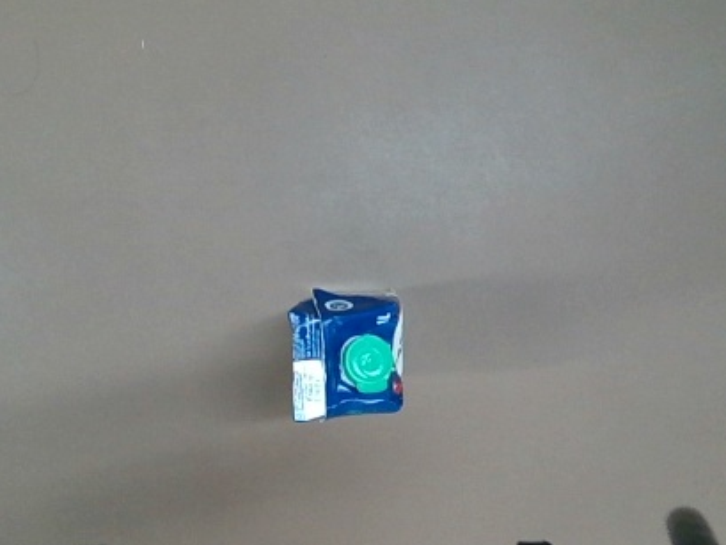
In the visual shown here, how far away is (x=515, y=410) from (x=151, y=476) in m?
0.338

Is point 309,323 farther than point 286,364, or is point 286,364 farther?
point 286,364

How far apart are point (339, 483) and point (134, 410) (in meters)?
0.199

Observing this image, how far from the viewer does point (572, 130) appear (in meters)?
0.610

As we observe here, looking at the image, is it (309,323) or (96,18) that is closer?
(309,323)

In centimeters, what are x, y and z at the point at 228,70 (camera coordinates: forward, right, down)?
(60.3, -11.7, -17.5)

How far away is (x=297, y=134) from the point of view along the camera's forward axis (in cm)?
60.7

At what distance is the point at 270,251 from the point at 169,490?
0.239m

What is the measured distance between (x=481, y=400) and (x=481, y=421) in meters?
0.020

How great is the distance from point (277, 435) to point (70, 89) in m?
0.356

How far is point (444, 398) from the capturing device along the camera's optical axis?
0.621 metres

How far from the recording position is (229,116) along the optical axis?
0.605 m

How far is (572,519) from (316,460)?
0.244m

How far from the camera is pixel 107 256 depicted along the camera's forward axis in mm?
609

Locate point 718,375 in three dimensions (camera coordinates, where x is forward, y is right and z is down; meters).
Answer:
(0.624, 0.325, 0.095)

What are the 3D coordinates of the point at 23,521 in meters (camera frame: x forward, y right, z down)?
(0.619, -0.314, 0.230)

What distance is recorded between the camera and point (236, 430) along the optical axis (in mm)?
619

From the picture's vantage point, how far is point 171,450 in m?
0.619

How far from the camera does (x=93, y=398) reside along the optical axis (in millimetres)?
615

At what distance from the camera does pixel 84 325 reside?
612 mm
